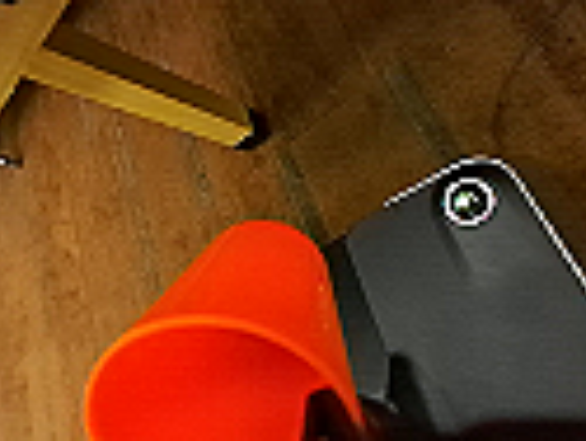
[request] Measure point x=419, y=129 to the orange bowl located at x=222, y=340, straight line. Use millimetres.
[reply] 754
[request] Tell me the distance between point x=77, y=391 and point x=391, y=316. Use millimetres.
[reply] 1461
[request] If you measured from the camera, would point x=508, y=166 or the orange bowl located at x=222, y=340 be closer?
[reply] orange bowl located at x=222, y=340
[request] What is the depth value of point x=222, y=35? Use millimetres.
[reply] 1229
